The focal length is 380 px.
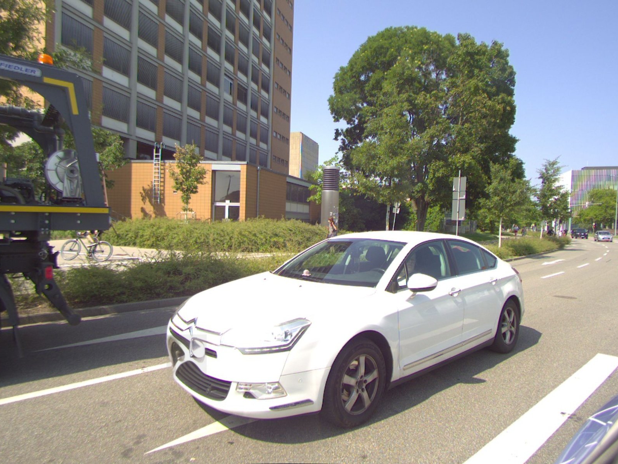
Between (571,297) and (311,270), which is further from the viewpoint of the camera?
(571,297)

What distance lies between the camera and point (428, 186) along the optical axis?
32735mm

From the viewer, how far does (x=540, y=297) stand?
884 centimetres

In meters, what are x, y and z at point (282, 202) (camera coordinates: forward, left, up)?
(30.26, 2.11, 2.28)

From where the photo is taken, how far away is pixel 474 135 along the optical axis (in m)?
30.7

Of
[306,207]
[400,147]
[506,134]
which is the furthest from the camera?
[306,207]

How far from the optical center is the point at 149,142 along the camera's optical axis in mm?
32560

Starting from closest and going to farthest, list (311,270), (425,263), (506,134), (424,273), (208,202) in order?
(311,270) < (424,273) < (425,263) < (208,202) < (506,134)

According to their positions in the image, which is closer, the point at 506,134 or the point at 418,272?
the point at 418,272

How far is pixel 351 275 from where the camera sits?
5.21m

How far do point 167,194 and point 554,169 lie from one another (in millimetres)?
29164

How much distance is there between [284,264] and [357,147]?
31.5ft

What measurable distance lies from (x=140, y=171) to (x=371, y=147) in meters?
19.5

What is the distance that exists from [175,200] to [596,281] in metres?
23.1

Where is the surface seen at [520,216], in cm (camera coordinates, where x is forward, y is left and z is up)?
(6487, -3492, 252)

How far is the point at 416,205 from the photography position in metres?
41.6

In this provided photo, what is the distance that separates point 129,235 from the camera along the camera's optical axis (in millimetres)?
18034

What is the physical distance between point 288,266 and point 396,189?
404 inches

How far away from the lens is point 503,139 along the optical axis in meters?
30.7

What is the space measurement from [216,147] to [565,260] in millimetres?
34866

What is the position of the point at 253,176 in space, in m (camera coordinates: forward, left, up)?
(25.97, 3.77, 3.62)

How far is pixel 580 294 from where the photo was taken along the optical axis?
9.29m

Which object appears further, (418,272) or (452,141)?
(452,141)
